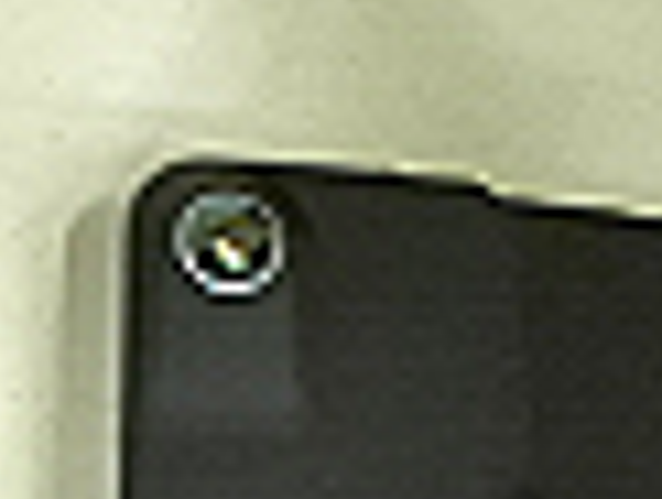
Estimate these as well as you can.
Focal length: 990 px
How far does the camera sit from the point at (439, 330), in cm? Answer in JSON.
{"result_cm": 55.5}
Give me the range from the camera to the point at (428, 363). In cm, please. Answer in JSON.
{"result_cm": 54.7}
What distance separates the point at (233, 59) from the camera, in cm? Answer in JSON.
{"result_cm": 88.5}
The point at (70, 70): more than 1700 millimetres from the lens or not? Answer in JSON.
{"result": false}
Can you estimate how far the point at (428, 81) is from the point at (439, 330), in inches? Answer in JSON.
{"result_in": 17.0}
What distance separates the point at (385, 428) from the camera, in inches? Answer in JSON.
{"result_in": 20.8}
